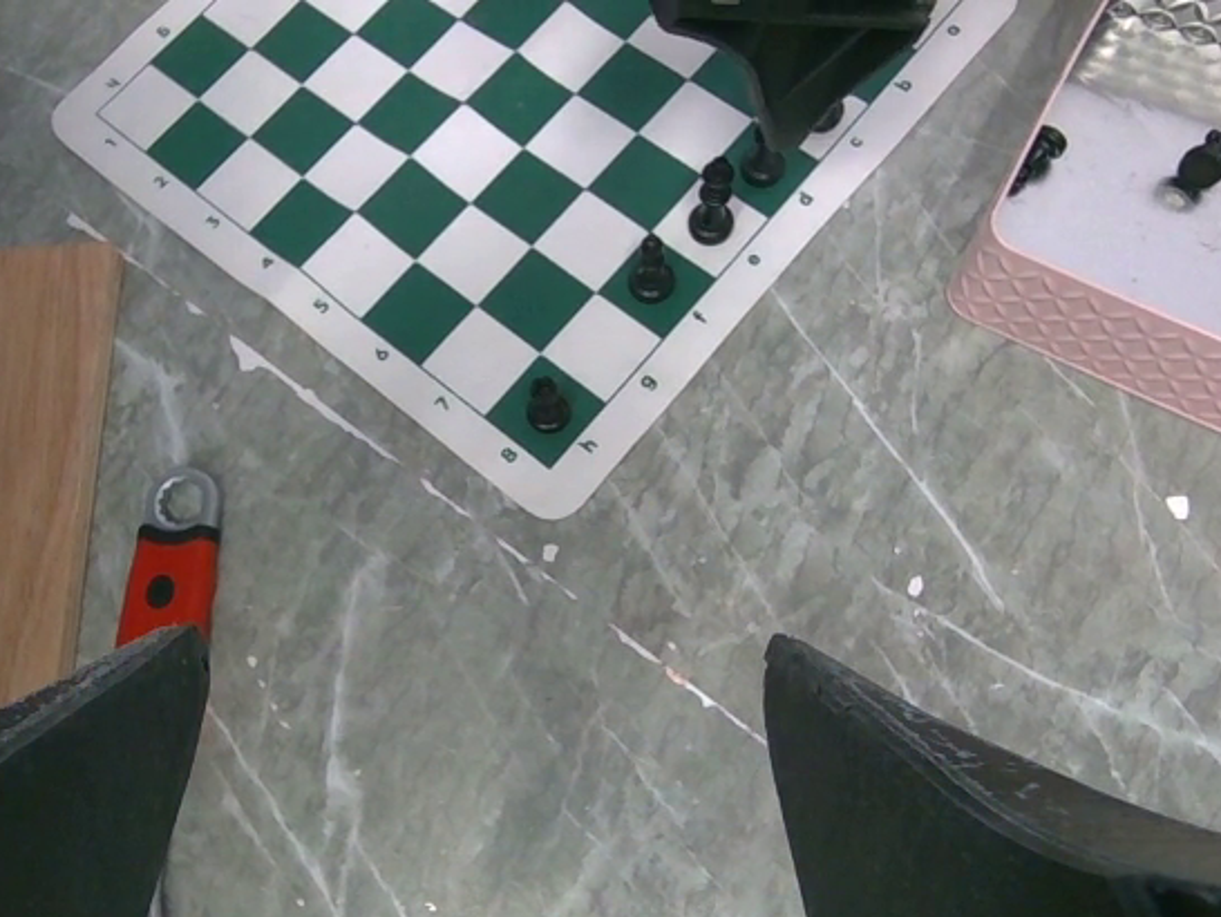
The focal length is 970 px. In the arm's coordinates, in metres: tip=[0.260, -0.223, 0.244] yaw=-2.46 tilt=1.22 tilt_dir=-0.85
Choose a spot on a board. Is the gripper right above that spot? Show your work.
Board: pixel (470, 157)
Where the gripper would land: (565, 785)
Offset right in the picture ≈ -0.042 m
Offset up in the picture ≈ 0.280 m
Picture right, in the arm's axes = (cos(yaw), sin(yaw)) = (cos(-2.46), sin(-2.46)) = (-0.777, -0.630)
Picture up, in the arm's axes = (-sin(yaw), cos(yaw)) = (0.630, -0.777)
Move = offset right × picture right + offset up × picture up = -0.042 × (-0.777, -0.630) + 0.280 × (0.630, -0.777) = (0.209, -0.191) m
Goal = tip + move = (0.260, -0.223) + (0.209, -0.191) = (0.469, -0.414) m
Length of the move = √(0.209² + (-0.191)²) = 0.283 m
Lined up (within 0.02 m)? 0.283 ≥ 0.02, so no
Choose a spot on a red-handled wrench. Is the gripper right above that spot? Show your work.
Red-handled wrench: pixel (168, 591)
Where the gripper would land: (565, 785)
Offset right in the picture ≈ -0.161 m
Offset up in the picture ≈ 0.075 m
Picture right, in the arm's axes = (cos(yaw), sin(yaw)) = (cos(-2.46), sin(-2.46)) = (-0.777, -0.630)
Picture up, in the arm's axes = (-sin(yaw), cos(yaw)) = (0.630, -0.777)
Move = offset right × picture right + offset up × picture up = -0.161 × (-0.777, -0.630) + 0.075 × (0.630, -0.777) = (0.172, 0.043) m
Goal = tip + move = (0.260, -0.223) + (0.172, 0.043) = (0.432, -0.180) m
Length of the move = √(0.172² + 0.043²) = 0.177 m
Lined up (within 0.02 m)? 0.177 ≥ 0.02, so no
